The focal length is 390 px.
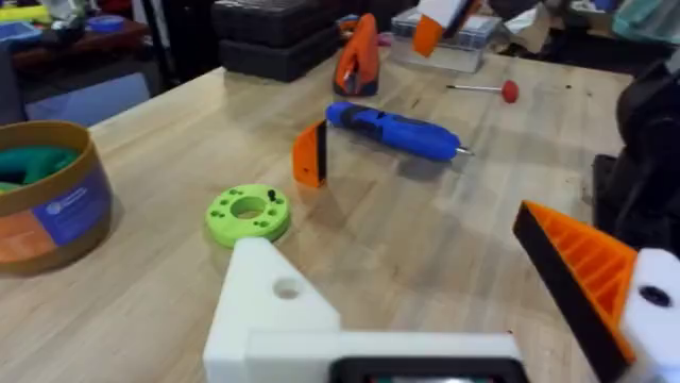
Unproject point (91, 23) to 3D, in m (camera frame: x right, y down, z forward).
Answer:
(-0.880, -0.614, 1.388)

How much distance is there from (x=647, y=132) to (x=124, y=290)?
1.639 feet

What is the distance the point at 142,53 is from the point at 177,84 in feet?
2.134

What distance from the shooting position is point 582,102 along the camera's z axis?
682 mm

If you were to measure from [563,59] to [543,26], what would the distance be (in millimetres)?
198

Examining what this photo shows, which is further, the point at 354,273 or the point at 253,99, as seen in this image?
the point at 253,99

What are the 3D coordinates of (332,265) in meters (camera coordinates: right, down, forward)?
(-0.005, 0.069, 0.380)

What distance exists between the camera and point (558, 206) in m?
0.454

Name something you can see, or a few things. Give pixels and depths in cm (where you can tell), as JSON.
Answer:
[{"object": "bucket", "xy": [44, 197], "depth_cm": 32.9}, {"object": "bare white holder", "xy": [270, 309]}, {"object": "blue screwdriver", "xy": [395, 130], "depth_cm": 52.7}, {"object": "lime green disc", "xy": [248, 213], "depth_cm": 43.9}]

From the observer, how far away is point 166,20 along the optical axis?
7.821ft

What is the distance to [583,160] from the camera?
1.753 ft

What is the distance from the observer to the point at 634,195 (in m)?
0.389

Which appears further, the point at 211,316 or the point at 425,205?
the point at 425,205

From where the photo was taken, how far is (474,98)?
2.289 ft

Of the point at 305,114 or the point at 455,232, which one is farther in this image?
the point at 305,114

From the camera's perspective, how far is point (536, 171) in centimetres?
51.3

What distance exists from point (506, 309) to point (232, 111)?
0.507 m

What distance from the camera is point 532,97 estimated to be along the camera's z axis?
2.292 ft
